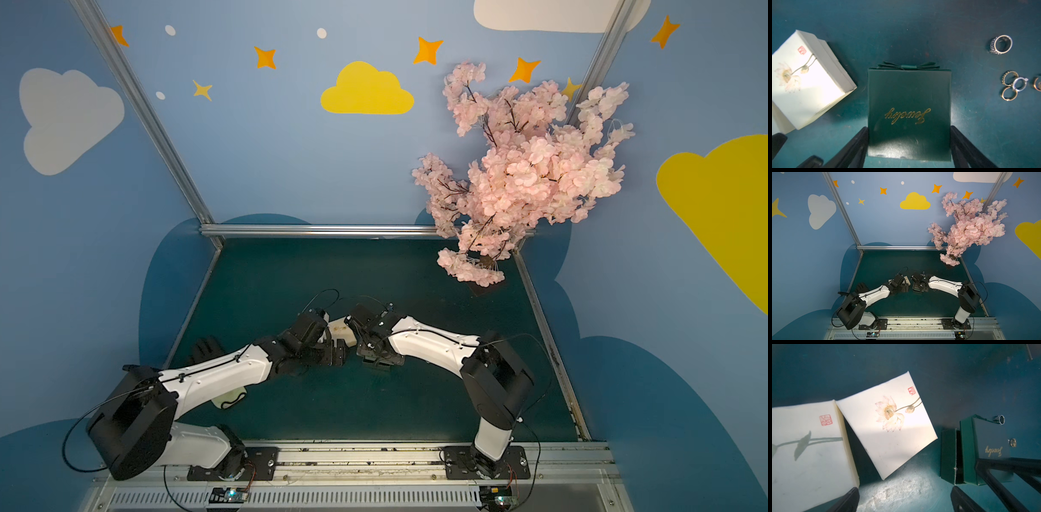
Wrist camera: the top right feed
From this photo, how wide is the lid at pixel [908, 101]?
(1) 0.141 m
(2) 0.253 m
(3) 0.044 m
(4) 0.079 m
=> 4
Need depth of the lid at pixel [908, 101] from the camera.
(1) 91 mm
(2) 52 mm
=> 1
